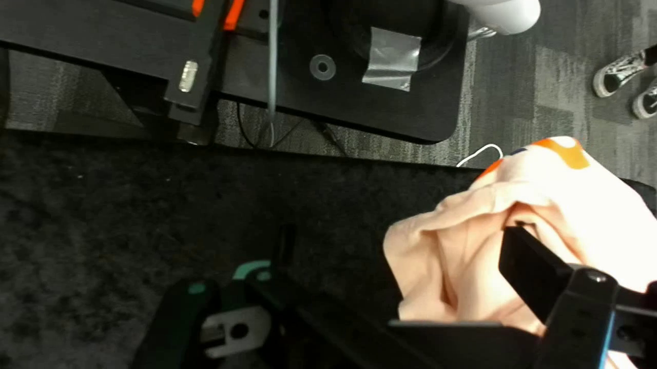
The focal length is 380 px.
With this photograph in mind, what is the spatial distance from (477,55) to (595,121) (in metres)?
0.567

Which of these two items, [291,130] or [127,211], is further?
[291,130]

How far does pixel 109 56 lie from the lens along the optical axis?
0.246 meters

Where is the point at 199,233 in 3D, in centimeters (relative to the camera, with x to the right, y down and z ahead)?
(-7.3, 2.6, 20.9)

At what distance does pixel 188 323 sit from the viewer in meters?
0.092

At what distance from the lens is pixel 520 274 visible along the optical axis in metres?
0.144

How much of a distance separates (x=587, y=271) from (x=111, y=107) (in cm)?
110.6

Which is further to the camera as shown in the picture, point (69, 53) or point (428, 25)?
point (428, 25)

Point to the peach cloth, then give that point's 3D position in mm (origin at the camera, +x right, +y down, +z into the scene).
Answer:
(461, 245), at (78, 35, 223)

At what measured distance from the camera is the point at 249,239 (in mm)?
217

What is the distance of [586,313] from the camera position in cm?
9.0

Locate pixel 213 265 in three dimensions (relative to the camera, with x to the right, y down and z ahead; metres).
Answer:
(-0.065, 0.044, 0.210)

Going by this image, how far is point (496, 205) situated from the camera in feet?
0.684

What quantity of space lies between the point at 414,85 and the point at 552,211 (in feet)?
0.467

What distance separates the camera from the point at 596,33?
1.545 m

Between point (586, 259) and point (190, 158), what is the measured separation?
0.228 meters

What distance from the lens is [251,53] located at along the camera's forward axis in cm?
26.5

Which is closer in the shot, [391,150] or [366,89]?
[366,89]
